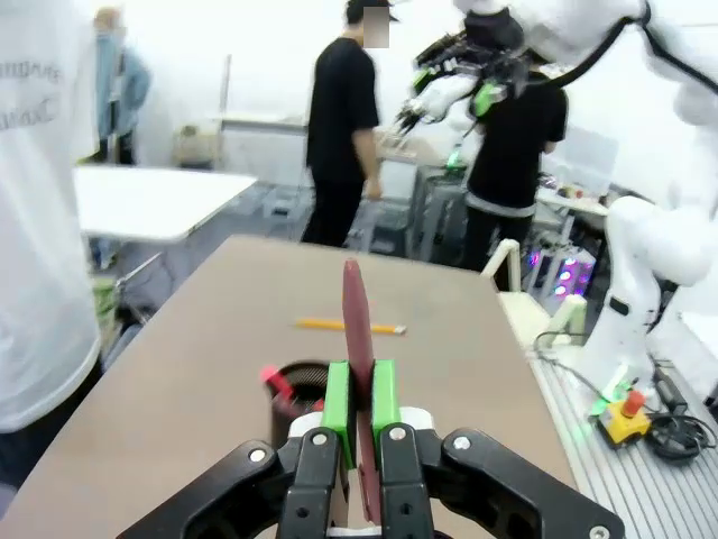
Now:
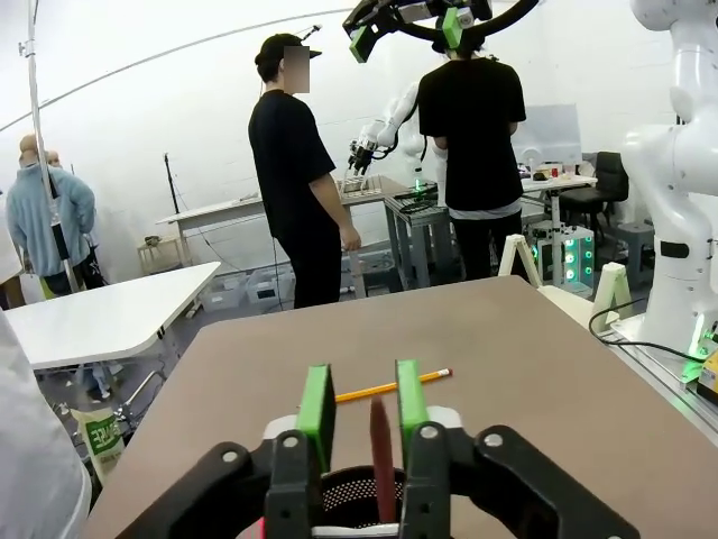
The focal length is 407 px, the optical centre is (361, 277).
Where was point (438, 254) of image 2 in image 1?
[448, 228]
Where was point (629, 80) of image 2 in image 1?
[683, 137]
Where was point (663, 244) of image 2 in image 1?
[612, 299]
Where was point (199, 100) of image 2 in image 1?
[274, 13]
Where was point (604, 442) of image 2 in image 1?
[485, 416]
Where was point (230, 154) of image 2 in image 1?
[288, 72]
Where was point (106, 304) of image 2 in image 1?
[145, 188]
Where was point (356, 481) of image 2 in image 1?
[316, 368]
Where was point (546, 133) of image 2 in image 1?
[584, 157]
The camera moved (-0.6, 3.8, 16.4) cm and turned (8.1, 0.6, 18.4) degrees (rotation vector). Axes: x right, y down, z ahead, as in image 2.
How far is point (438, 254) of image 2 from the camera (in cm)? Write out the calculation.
Same point in image 1: (448, 228)
Lens distortion: small
With the camera's turn undone = (448, 228) rotated by (-8.1, -0.6, -18.4) degrees = (432, 261)
Disparity in y = 261 − 254 = 7 px, too small to triangulate
Depth by eye ≈ 289.2 cm
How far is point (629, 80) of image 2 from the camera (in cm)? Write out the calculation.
Same point in image 1: (683, 137)
Lens distortion: too large to triangulate
Depth by eye ≈ 261.5 cm
